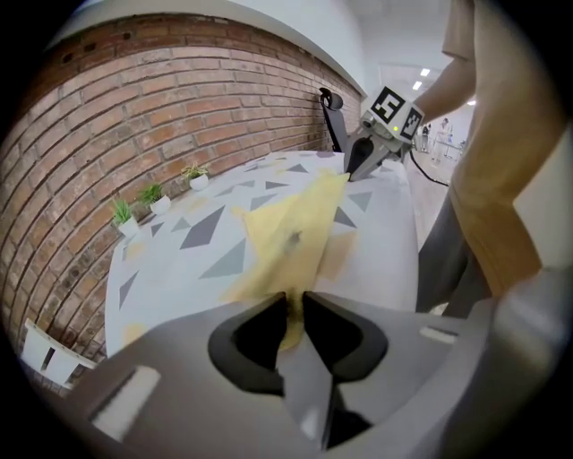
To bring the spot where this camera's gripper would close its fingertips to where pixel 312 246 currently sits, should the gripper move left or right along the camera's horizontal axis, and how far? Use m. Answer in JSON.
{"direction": "right", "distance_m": 0.021}

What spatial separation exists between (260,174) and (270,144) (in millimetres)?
358

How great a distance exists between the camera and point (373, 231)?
15.9cm

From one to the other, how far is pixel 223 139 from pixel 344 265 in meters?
0.587

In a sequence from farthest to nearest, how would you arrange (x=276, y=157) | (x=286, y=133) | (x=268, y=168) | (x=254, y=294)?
(x=286, y=133)
(x=276, y=157)
(x=268, y=168)
(x=254, y=294)

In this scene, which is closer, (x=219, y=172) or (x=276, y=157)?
(x=219, y=172)

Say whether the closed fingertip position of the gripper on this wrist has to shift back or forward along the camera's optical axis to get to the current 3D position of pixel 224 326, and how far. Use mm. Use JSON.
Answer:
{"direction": "back", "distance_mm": 53}

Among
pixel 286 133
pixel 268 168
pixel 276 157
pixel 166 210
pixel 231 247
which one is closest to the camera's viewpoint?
pixel 231 247

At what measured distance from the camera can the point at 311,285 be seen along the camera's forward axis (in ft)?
0.422

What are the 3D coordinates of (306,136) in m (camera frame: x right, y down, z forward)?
(0.134, -0.651, 0.845)

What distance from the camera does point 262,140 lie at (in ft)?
1.927

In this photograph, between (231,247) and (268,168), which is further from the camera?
(268,168)

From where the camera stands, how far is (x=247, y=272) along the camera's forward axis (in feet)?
0.462

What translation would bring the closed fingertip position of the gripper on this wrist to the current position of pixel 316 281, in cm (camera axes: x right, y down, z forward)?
(2.0, -0.1, 1.6)

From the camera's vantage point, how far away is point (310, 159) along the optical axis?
1.516 feet

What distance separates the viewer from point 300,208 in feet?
0.681

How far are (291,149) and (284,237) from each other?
78.6 centimetres

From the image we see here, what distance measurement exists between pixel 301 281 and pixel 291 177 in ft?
0.934

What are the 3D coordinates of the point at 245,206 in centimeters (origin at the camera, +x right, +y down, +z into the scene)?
(-8.2, -4.2, 25.5)

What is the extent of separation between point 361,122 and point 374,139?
4.2 centimetres

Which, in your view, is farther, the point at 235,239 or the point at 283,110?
the point at 283,110

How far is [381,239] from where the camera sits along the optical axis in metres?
0.147

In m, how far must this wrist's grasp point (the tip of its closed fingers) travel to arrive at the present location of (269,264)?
0.048

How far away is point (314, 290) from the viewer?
4.92 inches

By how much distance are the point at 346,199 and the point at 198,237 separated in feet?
0.873

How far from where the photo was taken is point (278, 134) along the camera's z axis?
65.2 cm

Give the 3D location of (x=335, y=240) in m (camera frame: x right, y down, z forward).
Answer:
(0.058, 0.015, 0.158)
